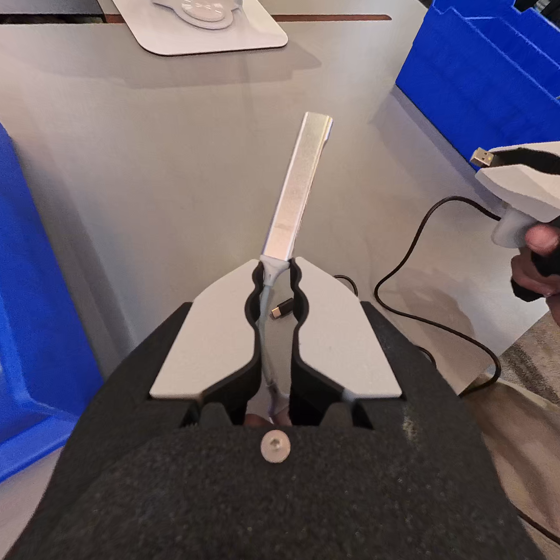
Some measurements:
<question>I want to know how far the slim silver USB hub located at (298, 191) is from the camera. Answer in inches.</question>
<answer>5.1in.</answer>
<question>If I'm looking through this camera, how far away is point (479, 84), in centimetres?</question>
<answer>31.1cm.</answer>
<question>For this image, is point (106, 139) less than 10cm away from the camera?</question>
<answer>No.</answer>
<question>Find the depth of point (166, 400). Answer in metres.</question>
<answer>0.062m.</answer>
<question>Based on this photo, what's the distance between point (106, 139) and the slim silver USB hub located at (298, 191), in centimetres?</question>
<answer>24.1cm.</answer>
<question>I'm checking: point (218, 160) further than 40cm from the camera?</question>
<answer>No.</answer>
